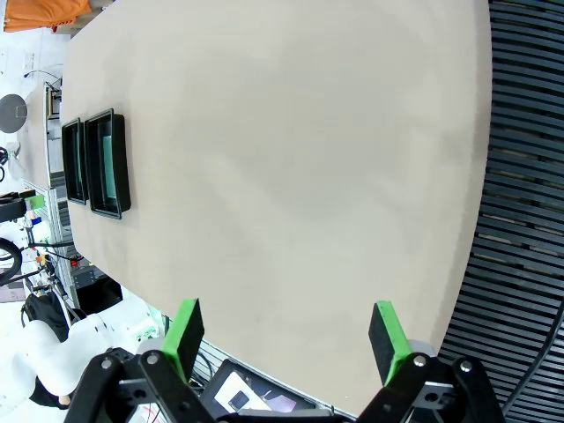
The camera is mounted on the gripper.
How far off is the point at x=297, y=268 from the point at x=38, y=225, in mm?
approx 1793 millimetres
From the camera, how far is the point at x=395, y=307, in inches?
I'd say 10.8 inches.
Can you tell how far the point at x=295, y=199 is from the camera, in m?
Close to 0.312 metres.
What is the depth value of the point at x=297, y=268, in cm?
Its depth is about 32.9 centimetres.
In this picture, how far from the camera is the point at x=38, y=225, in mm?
Roughly 1433 millimetres from the viewpoint.
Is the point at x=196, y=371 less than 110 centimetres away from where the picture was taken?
yes
